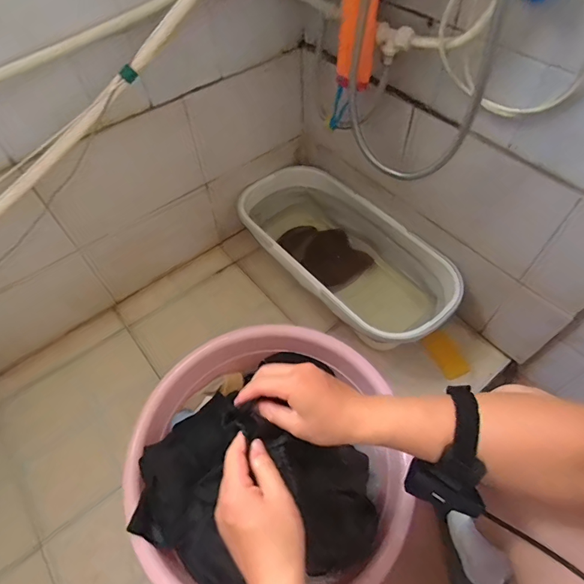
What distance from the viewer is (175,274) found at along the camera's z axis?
999 millimetres

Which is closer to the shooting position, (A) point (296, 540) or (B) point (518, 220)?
(A) point (296, 540)

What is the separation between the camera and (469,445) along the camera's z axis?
34.9cm

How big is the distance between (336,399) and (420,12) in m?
0.57

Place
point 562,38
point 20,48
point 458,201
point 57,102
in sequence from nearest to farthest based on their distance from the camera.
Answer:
point 562,38 → point 20,48 → point 57,102 → point 458,201

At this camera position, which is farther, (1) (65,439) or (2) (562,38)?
(1) (65,439)

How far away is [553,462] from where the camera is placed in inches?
13.17

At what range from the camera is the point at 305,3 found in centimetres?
70.1

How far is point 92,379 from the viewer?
33.87 inches

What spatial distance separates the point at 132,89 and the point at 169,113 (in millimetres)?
72

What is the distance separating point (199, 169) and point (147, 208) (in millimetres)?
137

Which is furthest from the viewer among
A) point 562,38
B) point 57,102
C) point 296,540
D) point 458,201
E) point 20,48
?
point 458,201

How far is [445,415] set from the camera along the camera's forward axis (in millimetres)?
364

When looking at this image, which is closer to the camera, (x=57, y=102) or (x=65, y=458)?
(x=57, y=102)

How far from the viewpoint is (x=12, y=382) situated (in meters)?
0.86

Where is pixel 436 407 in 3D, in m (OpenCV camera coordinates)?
(0.136, 0.109, 0.372)

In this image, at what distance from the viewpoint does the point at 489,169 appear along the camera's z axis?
633 mm

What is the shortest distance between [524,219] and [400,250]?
0.29 m

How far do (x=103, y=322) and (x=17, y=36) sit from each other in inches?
22.14

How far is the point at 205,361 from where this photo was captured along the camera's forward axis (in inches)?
26.37

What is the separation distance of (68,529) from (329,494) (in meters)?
0.49

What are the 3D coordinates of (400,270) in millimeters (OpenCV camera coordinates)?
(252, -51, 912)

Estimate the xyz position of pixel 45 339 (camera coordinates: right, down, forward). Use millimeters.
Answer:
(-556, 106, 892)
